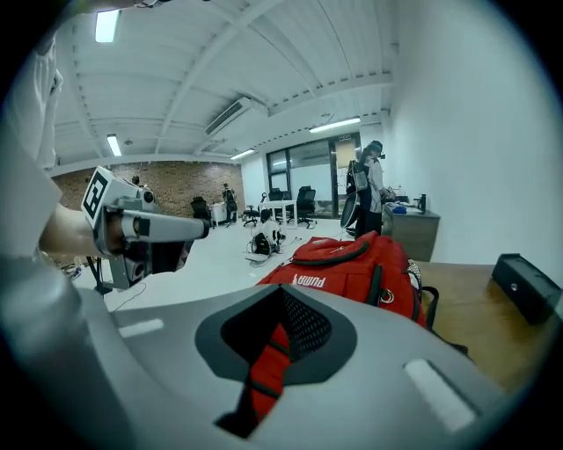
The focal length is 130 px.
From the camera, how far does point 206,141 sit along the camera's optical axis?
314.6 centimetres

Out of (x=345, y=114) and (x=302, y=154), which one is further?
(x=302, y=154)

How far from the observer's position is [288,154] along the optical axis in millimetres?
4503

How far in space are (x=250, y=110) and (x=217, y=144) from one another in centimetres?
206.5

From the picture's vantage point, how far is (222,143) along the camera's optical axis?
139.15 inches

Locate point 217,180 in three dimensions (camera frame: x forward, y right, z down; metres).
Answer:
(4.770, -2.537, -1.534)

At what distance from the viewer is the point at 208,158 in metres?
4.302

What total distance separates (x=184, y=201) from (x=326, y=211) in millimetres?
4712

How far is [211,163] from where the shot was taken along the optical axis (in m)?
4.547

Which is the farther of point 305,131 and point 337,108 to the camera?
point 305,131

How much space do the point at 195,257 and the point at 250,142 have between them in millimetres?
3822

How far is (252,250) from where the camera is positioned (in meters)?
2.192

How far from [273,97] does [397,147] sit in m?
2.751

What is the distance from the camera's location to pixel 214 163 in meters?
4.632

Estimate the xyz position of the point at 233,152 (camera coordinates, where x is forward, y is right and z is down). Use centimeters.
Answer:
(454.9, -186.3, -255.6)

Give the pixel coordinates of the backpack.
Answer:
(352, 263)

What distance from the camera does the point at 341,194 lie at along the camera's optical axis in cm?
376.5

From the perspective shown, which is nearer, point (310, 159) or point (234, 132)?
point (234, 132)
